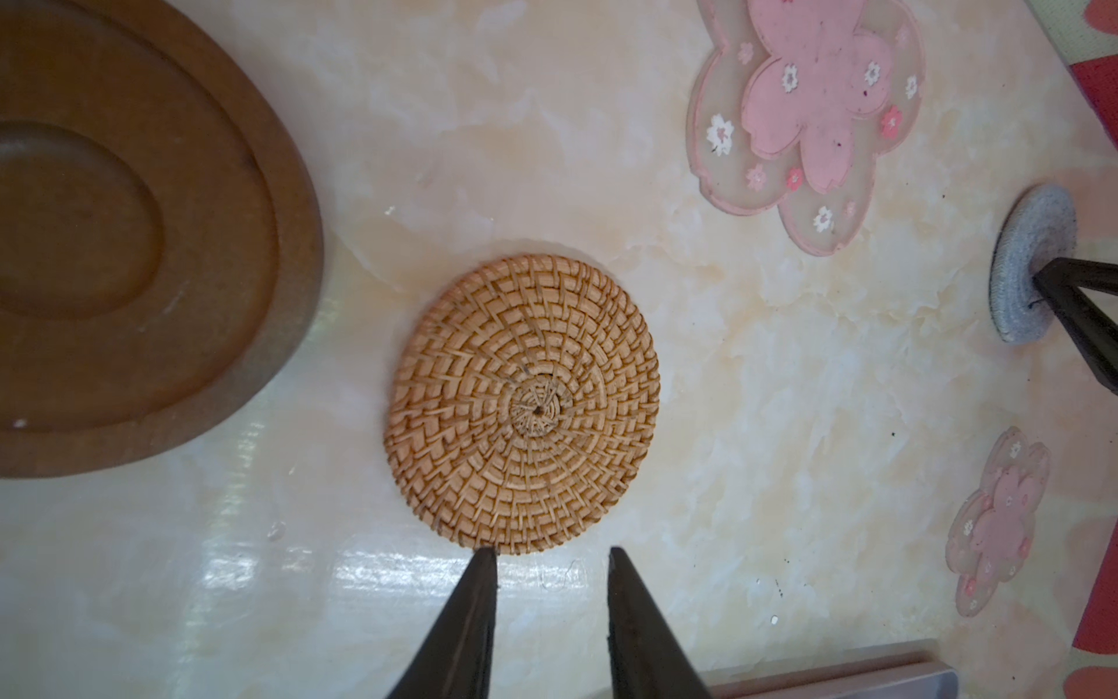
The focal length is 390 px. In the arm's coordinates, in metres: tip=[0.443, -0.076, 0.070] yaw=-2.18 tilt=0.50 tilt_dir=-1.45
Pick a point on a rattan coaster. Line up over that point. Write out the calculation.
Rattan coaster: at (526, 399)
Going straight down, the gripper lands at: (492, 471)
Gap right in the picture ≈ 0.014 m
Gap up in the picture ≈ 0.024 m
Picture right, in the arm's axes = (cos(yaw), sin(yaw)) = (cos(-2.18), sin(-2.18)) = (-0.572, -0.820)
Picture up, in the arm's axes = (-sin(yaw), cos(yaw)) = (0.820, -0.572)
Move = gap right · picture right + gap up · picture up = 0.014 · (-0.572, -0.820) + 0.024 · (0.820, -0.572) = (0.012, -0.025) m
New position = tip + move = (0.443, -0.076) + (0.012, -0.025) = (0.455, -0.101) m
Distance to move = √(0.012² + (-0.025)²) = 0.028 m
Lined up before the move (within 0.02 m)? 0.028 ≥ 0.02, so no
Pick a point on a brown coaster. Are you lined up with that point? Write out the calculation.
Brown coaster: at (161, 234)
Going straight down, the gripper lands at: (492, 471)
Gap right in the picture ≈ -0.084 m
Gap up in the picture ≈ 0.075 m
Picture right, in the arm's axes = (cos(yaw), sin(yaw)) = (cos(-2.18), sin(-2.18)) = (-0.572, -0.820)
Picture up, in the arm's axes = (-sin(yaw), cos(yaw)) = (0.820, -0.572)
Move = gap right · picture right + gap up · picture up = -0.084 · (-0.572, -0.820) + 0.075 · (0.820, -0.572) = (0.110, 0.026) m
New position = tip + move = (0.443, -0.076) + (0.110, 0.026) = (0.553, -0.050) m
Distance to move = √(0.110² + 0.026²) = 0.113 m
Lined up (within 0.02 m)? 0.113 ≥ 0.02, so no
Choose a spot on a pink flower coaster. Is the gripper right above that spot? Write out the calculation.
Pink flower coaster: at (813, 71)
Going straight down, the gripper lands at: (492, 471)
Gap right in the picture ≈ 0.151 m
Gap up in the picture ≈ 0.152 m
Picture right, in the arm's axes = (cos(yaw), sin(yaw)) = (cos(-2.18), sin(-2.18)) = (-0.572, -0.820)
Picture up, in the arm's axes = (-sin(yaw), cos(yaw)) = (0.820, -0.572)
Move = gap right · picture right + gap up · picture up = 0.151 · (-0.572, -0.820) + 0.152 · (0.820, -0.572) = (0.038, -0.211) m
New position = tip + move = (0.443, -0.076) + (0.038, -0.211) = (0.481, -0.287) m
Distance to move = √(0.038² + (-0.211)²) = 0.214 m
Lined up (within 0.02 m)? 0.214 ≥ 0.02, so no
